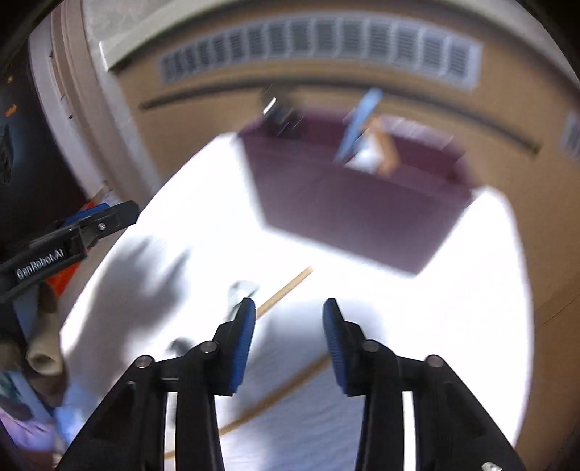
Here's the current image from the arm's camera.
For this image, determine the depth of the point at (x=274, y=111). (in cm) 17.7
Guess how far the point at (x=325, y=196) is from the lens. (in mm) 158
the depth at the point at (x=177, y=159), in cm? 53.1
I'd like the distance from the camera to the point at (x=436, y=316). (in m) 0.155
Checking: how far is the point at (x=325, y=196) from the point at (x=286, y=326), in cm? 10.4
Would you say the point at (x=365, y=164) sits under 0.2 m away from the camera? yes
